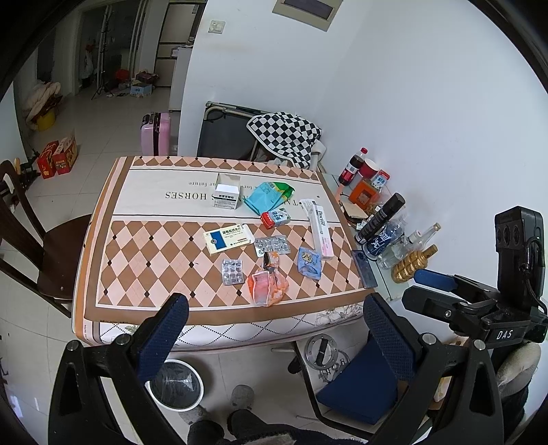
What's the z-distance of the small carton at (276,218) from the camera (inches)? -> 26.6
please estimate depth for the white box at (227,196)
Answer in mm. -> 627
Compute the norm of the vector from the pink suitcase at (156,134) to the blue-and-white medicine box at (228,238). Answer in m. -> 1.253
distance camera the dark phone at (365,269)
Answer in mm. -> 715
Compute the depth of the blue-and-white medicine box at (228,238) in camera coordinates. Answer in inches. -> 23.4
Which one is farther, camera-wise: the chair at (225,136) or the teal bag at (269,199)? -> chair
